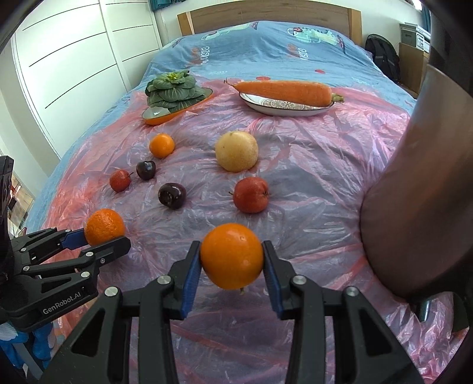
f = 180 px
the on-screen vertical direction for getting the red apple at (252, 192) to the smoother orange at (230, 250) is down
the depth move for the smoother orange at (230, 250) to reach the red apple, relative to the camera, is farther
